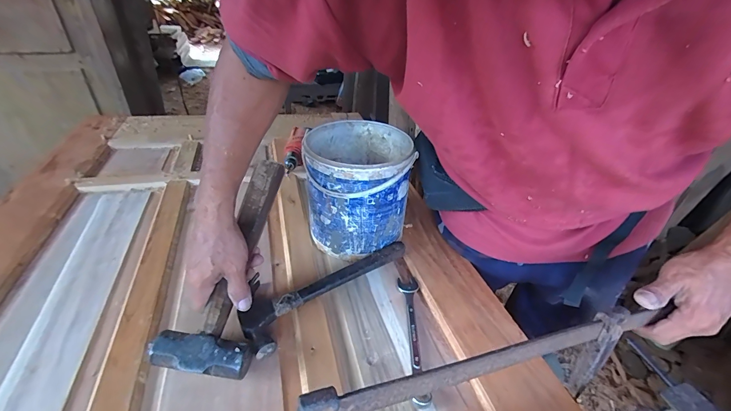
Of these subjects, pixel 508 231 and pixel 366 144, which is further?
pixel 366 144

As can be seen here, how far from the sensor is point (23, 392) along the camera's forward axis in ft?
1.182

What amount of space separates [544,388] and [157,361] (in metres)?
0.458

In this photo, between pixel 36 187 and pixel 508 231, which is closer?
pixel 508 231

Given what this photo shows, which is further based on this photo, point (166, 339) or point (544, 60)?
point (166, 339)

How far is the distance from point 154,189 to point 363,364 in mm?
572

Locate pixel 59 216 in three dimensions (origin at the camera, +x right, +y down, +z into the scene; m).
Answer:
(-0.562, 0.020, 0.602)

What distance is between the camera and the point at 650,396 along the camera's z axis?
1.140 metres

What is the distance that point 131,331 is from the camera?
0.418m

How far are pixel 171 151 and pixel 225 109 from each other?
56.2cm

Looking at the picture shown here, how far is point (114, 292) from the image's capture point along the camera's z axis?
470 mm

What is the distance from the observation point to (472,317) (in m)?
0.483

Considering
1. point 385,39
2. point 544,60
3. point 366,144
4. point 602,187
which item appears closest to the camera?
point 544,60

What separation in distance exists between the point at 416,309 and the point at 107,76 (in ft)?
3.781

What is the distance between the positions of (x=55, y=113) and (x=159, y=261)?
829 mm

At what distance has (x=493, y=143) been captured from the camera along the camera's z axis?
1.052 feet

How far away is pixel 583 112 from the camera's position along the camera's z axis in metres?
0.245

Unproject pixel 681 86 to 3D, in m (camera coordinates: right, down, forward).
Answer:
(0.209, -0.079, 0.217)

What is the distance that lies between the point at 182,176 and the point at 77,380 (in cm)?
44.9

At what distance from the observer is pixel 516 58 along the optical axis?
0.748 ft

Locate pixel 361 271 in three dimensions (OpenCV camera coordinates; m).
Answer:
(-0.007, 0.104, 0.518)

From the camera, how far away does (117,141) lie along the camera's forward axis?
840 millimetres

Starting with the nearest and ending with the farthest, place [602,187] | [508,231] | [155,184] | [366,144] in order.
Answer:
[602,187]
[508,231]
[366,144]
[155,184]
